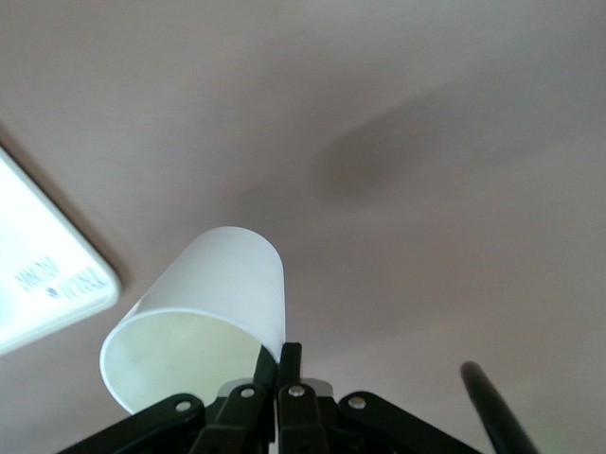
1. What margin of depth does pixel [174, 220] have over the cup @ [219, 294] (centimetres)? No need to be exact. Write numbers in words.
eighteen centimetres
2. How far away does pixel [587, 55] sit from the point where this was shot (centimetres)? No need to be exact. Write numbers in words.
twenty-one centimetres
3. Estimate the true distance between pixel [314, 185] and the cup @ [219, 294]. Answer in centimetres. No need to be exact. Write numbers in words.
sixteen centimetres
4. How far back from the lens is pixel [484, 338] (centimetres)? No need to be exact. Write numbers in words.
thirty-three centimetres
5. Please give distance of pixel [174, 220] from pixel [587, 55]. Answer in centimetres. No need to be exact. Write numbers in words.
thirty-one centimetres
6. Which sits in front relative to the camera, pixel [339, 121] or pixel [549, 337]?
pixel [339, 121]
